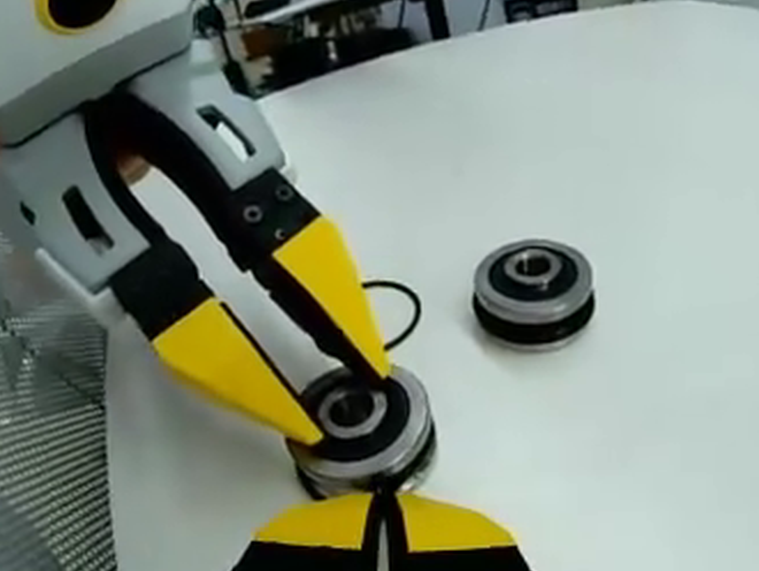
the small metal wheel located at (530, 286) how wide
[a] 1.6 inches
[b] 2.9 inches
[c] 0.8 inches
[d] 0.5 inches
a
